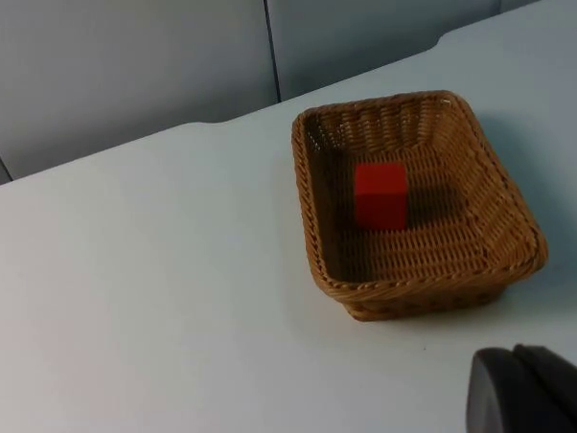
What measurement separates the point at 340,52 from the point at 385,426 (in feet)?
1.963

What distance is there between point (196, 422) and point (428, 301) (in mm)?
222

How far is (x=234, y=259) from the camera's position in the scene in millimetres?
620

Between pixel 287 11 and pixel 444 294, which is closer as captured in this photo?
pixel 444 294

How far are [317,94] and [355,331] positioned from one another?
1.403 ft

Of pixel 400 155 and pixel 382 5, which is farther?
pixel 382 5

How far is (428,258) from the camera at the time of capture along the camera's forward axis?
0.575 m

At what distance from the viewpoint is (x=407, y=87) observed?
2.761 feet

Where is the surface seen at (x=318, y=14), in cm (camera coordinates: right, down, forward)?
(4.3, -28.8, 84.6)

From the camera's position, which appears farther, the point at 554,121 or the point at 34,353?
the point at 554,121

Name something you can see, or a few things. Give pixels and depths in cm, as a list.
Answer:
- basket (423, 282): 48.3 cm
- cube (380, 195): 58.1 cm

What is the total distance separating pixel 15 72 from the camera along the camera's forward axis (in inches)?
28.53

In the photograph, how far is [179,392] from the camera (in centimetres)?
50.8

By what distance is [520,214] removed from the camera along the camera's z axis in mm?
519

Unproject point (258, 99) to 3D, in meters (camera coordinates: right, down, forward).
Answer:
(-0.045, -0.176, 0.884)

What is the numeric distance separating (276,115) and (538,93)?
352mm

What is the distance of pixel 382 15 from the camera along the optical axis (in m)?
0.890

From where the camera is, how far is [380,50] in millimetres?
922
